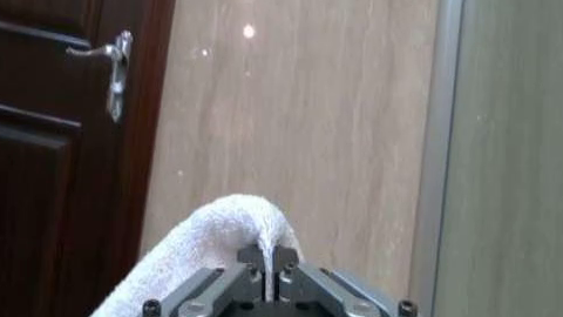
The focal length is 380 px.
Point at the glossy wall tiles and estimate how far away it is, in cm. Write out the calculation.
Pixel: (325, 45)
Edges: (170, 43), (430, 71)
Size in pixels = sqrt((430 - 170)**2 + (71 - 43)**2) = 262 px
Physical size ~ 53.6 cm
Distance from the camera = focal length * physical size / size in pixels = 380 * 53.6 / 262 = 77.7 cm
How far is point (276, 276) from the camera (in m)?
0.184
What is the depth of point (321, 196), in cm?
75.9
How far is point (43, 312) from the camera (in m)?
0.823
